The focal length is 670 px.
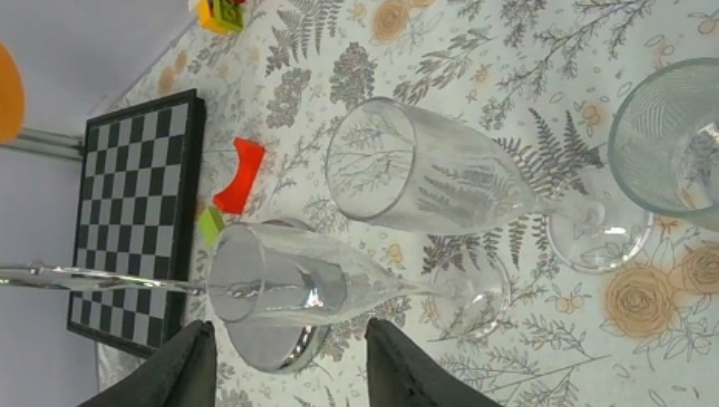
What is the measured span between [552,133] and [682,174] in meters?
0.093

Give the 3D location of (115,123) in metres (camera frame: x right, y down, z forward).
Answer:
(-0.337, -0.110, 0.899)

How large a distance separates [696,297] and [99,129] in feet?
2.627

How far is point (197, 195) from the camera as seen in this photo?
29.97 inches

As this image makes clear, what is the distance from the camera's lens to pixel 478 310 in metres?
0.484

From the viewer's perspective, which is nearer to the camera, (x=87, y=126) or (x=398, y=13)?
(x=398, y=13)

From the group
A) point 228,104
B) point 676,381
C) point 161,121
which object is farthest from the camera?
point 161,121

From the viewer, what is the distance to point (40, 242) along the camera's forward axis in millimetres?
997

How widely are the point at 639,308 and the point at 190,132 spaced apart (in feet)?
1.705

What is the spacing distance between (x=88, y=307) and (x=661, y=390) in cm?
73.7

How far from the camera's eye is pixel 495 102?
0.502 m

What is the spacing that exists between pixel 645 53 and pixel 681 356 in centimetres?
18.3

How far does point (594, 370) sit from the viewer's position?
42.1 centimetres

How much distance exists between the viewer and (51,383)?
93.4cm

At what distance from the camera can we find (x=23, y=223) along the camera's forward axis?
3.244 feet

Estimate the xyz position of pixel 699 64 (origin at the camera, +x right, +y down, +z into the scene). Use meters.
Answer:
(0.141, -0.057, 0.297)

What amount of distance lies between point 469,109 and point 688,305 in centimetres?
20.8

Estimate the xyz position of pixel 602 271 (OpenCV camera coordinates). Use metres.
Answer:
(0.149, 0.043, 0.428)

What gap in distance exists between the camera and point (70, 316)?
36.74 inches

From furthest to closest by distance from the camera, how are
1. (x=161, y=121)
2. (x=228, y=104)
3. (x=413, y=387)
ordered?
(x=161, y=121) → (x=228, y=104) → (x=413, y=387)

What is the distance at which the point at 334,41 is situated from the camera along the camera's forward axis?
0.636 m

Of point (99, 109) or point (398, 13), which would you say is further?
point (99, 109)

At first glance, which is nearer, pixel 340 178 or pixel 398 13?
pixel 340 178
